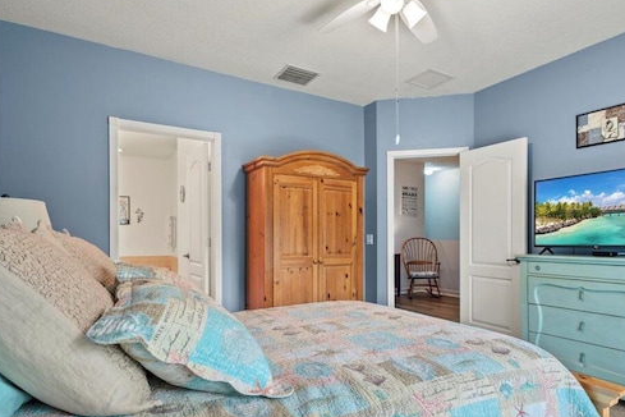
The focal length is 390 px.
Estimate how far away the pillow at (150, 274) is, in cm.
138.8
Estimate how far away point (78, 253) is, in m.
1.495
